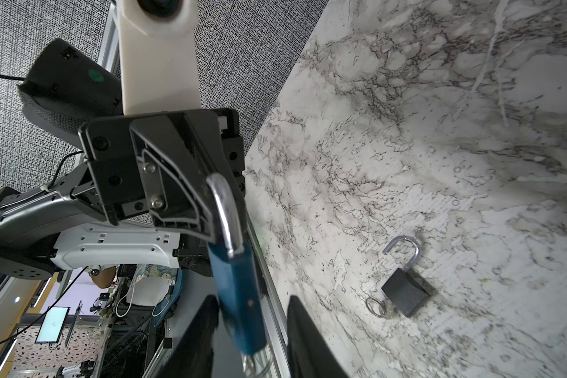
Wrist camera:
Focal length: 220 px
To slide the open shackle at (x=417, y=249) until it touches the blue padlock at (x=240, y=300), which way, right or left, must the open shackle at (x=417, y=249) be pushed as seen in the image? left
Counting items across the picture from one side, which side, right or left, should you count from for the open shackle at (x=417, y=249) to be counted after the blue padlock at (x=240, y=300)? left
